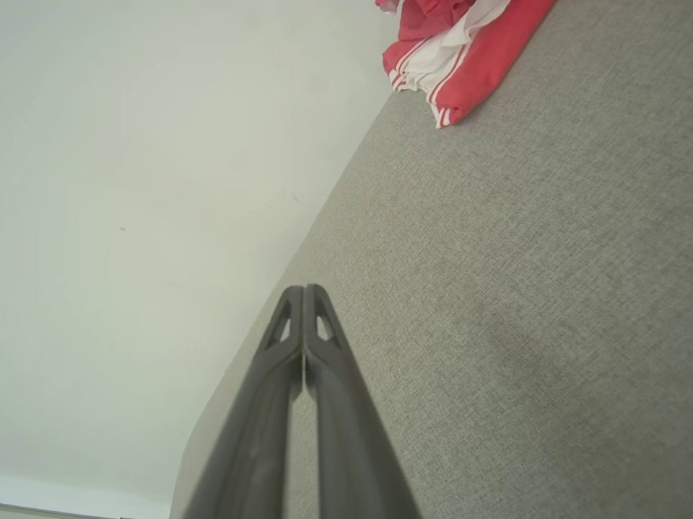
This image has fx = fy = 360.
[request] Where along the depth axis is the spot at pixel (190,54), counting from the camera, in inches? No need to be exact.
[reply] 20
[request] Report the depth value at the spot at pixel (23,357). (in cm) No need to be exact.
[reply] 66
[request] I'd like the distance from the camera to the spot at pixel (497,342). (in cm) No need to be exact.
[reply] 17
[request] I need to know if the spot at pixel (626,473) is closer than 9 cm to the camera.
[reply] no
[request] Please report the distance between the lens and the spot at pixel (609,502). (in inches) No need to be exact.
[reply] 5
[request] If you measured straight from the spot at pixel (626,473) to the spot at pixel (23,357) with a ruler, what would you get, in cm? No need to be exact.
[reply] 95
